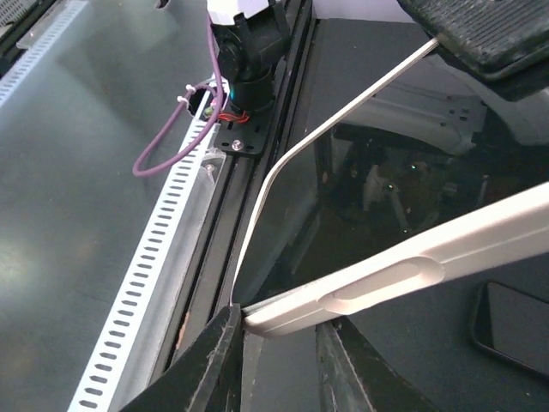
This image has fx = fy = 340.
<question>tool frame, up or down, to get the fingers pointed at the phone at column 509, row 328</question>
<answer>The gripper should go down.</answer>
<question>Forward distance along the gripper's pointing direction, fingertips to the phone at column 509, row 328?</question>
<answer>Something like 17.2 cm.</answer>
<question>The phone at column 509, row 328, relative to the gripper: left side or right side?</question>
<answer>Confirmed: right.</answer>
